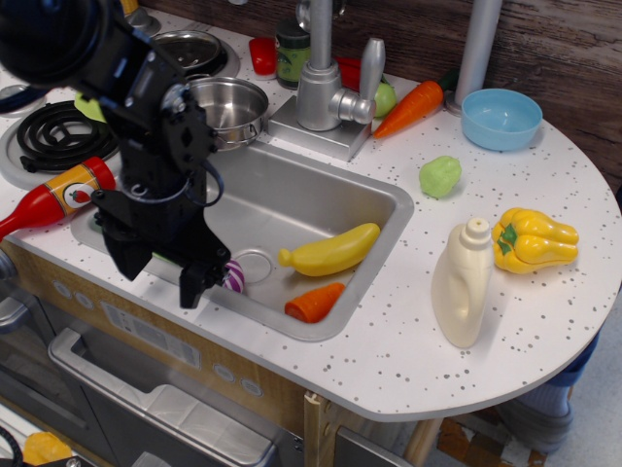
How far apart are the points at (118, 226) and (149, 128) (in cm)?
10.0
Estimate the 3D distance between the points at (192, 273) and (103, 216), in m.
0.074
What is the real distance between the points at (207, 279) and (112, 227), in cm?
7.3
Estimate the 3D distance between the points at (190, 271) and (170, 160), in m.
0.087
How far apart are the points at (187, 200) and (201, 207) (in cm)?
2.5
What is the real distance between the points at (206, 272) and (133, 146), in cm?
10.2
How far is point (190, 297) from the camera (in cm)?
40.3
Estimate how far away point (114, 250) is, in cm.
41.0
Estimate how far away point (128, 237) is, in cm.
41.6
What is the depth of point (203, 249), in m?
0.373
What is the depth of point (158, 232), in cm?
36.8
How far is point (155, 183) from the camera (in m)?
0.332
